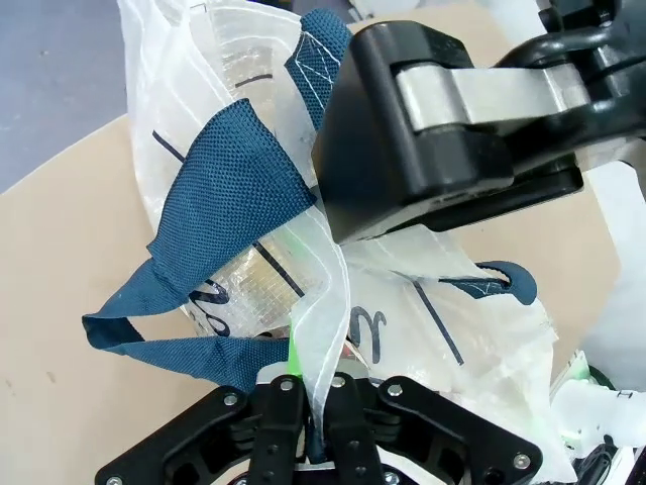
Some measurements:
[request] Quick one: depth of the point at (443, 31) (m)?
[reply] 0.473 meters
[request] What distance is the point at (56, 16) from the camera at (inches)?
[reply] 43.5 inches
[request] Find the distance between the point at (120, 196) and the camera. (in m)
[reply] 0.317 meters
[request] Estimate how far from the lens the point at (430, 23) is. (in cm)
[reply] 46.7 centimeters
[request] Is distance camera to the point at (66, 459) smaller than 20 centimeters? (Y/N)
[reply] N
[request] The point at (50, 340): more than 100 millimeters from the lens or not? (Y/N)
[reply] Y
